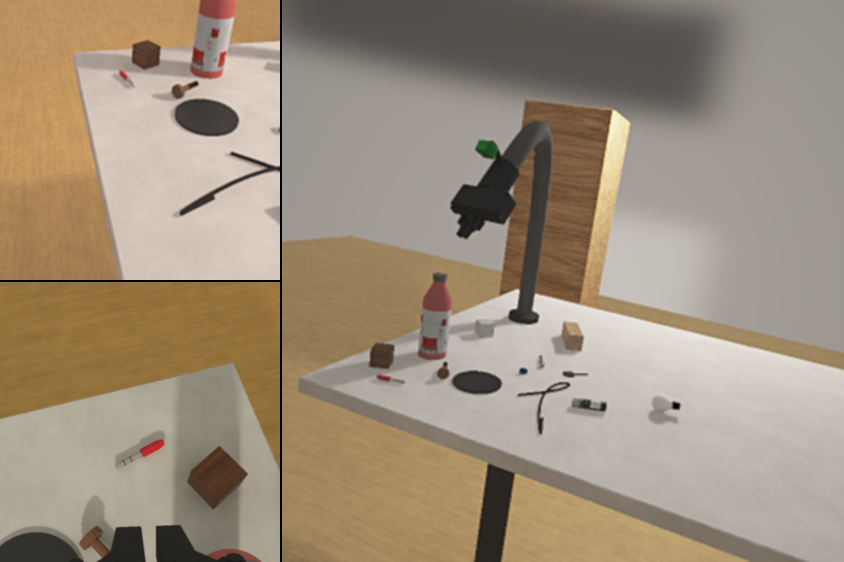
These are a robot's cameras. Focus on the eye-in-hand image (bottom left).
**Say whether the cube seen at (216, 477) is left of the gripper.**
No.

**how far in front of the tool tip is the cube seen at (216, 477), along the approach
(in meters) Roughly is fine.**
Approximately 0.24 meters.

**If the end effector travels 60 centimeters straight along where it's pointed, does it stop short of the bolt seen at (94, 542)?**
No.

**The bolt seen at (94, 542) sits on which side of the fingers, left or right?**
Left.

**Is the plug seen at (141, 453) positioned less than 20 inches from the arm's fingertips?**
Yes.

